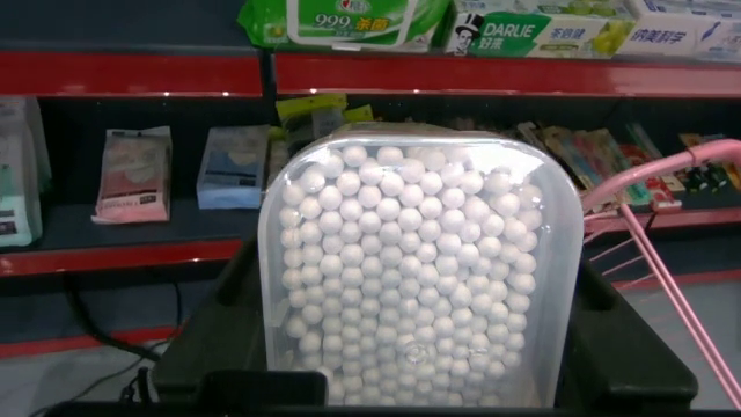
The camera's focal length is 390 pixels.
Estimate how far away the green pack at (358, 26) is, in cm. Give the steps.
True size ~ 19.7 cm
Opposite edges: (242, 26), (437, 26)
Size in pixels = 437 - 242 = 195 px
Distance from the camera = focal length * true size / size in pixels = 390 * 19.7 / 195 = 39.4 cm
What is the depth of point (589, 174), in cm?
88.1
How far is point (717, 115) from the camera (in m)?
1.033
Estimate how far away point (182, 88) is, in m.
0.396
